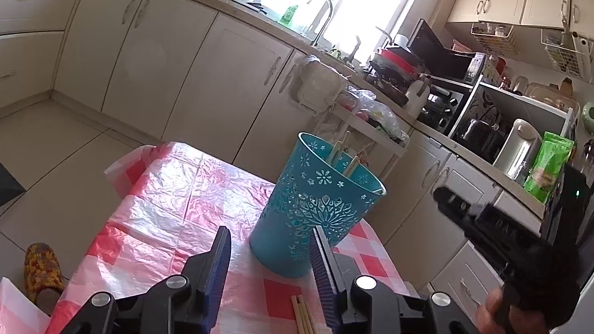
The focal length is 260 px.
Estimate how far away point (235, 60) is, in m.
1.062
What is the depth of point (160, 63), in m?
1.038
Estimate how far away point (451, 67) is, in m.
1.323
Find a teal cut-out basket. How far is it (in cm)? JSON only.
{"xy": [312, 193], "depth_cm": 26.9}
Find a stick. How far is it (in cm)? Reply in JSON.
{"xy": [299, 318], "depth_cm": 26.0}
